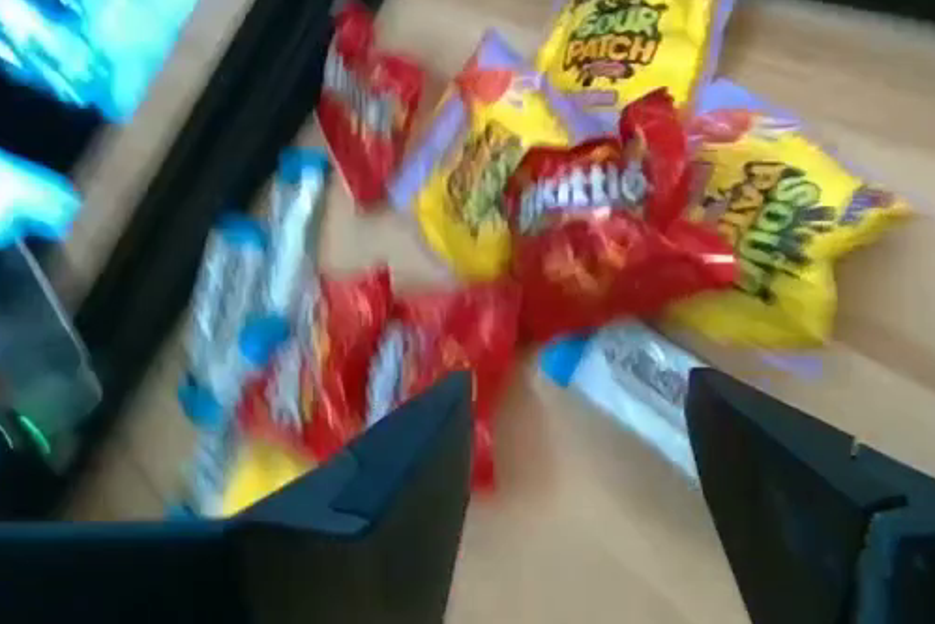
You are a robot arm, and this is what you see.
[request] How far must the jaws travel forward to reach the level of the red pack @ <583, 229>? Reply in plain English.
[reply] Counting only the direction the gripper points, the red pack @ <583, 229> is ahead of the jaw tips by 0.095 m.
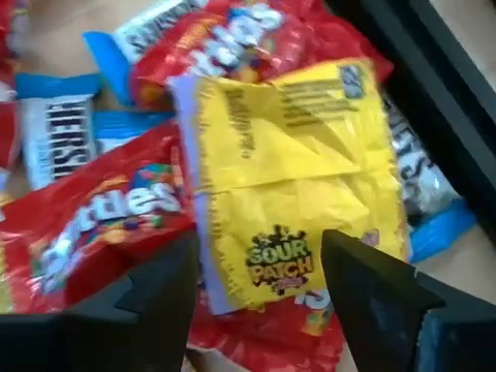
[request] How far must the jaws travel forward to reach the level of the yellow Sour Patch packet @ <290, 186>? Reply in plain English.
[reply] Counting only the direction the gripper points, the yellow Sour Patch packet @ <290, 186> is ahead of the jaw tips by 0.013 m.
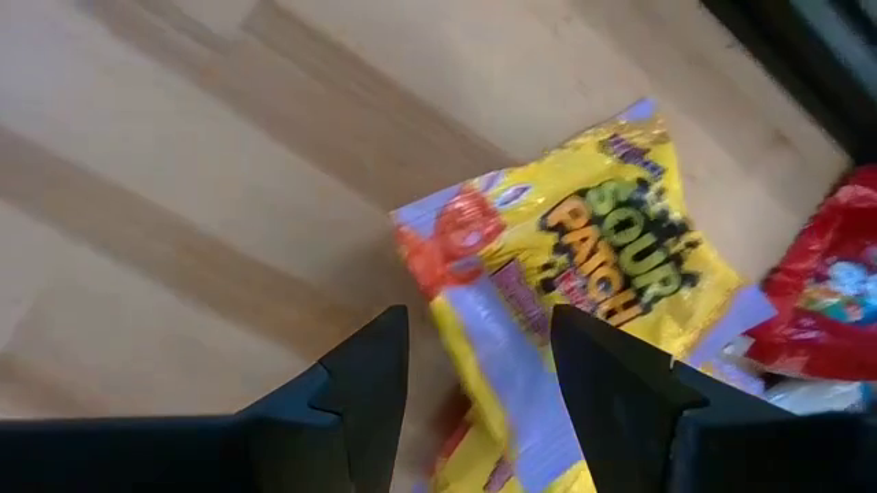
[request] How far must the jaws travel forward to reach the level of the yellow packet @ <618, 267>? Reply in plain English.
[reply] Counting only the direction the gripper points, the yellow packet @ <618, 267> is ahead of the jaw tips by 0.007 m.
